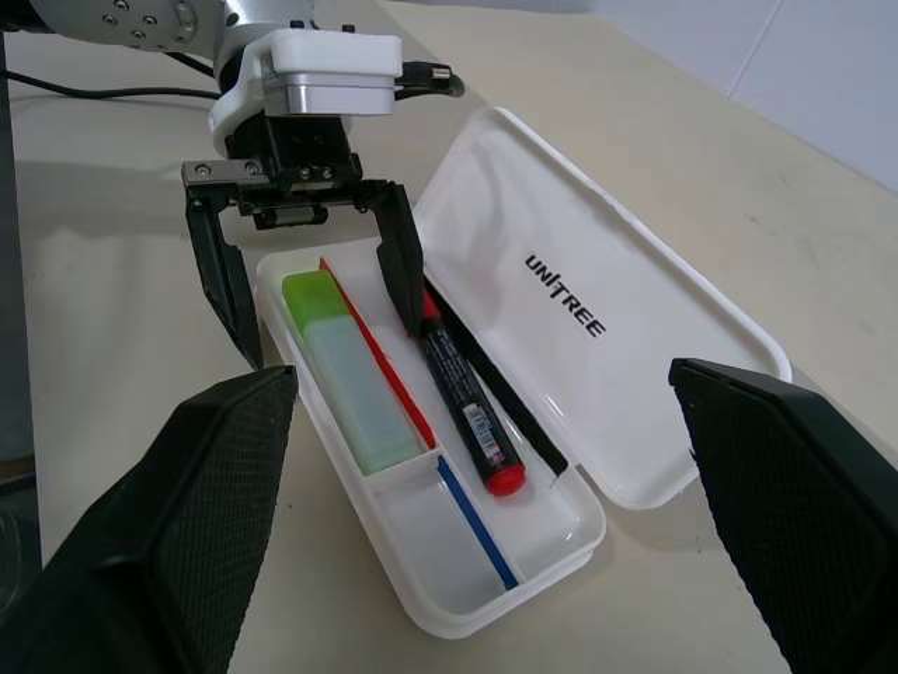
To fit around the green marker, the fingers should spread 0.028m.
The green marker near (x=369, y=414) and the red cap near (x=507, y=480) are 0.065m apart.
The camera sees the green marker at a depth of 0.237m.
